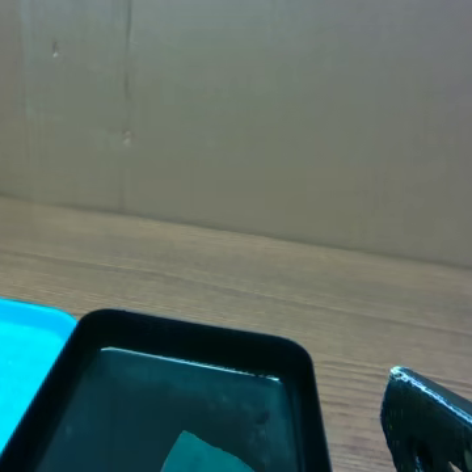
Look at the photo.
What's the sideways direction that gets the gripper in line with the turquoise tray at pixel 11,348?
left
Which way across the photo must the black tray at pixel 194,338 be dragged so that it reaches the turquoise tray at pixel 11,348? Answer right or left.
left
